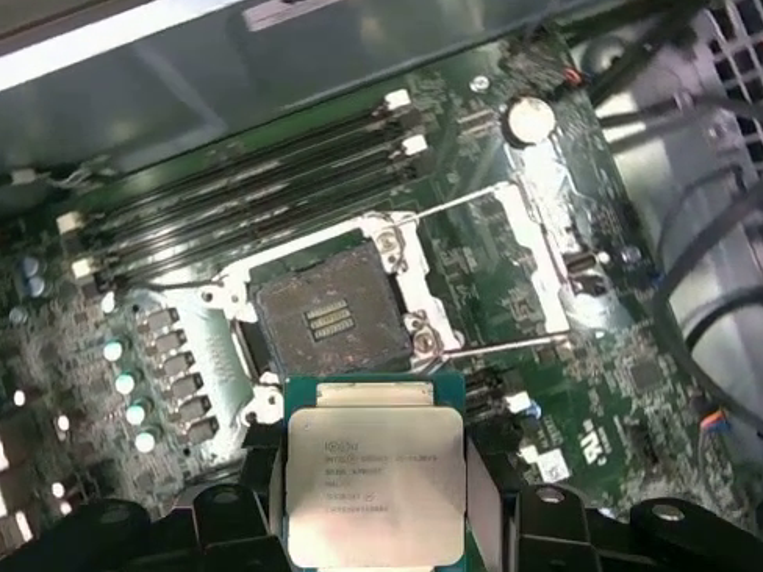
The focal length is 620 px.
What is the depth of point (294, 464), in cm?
14.4
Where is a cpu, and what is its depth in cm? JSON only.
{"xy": [376, 471], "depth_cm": 14.4}
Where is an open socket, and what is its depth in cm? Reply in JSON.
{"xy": [322, 303], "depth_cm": 27.1}
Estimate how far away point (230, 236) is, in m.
0.273
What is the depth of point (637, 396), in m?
0.272
